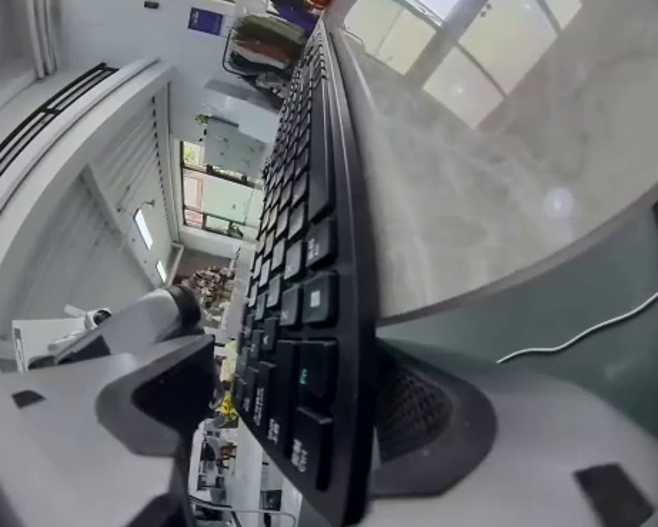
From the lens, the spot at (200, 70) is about 6.4 feet away.
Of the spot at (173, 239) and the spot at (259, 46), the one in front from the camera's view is the spot at (259, 46).
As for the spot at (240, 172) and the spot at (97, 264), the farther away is the spot at (240, 172).
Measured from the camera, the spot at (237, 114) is 8.0 feet away.
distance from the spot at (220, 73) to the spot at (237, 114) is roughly 2.2 feet
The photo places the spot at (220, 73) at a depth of 6.7 feet.
